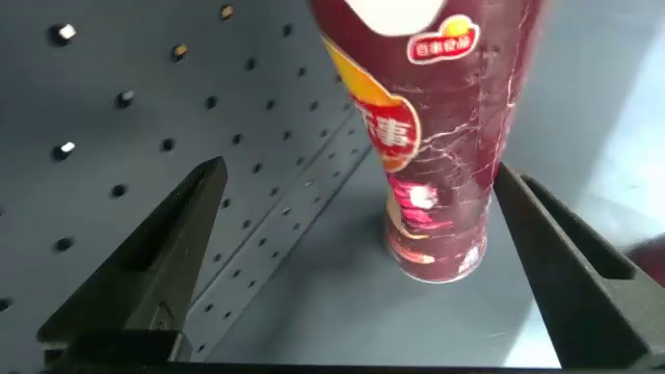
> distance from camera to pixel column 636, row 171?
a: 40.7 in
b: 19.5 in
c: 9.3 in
c
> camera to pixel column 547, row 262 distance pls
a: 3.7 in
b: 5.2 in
a
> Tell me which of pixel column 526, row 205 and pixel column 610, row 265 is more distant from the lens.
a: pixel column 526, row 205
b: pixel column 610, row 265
a
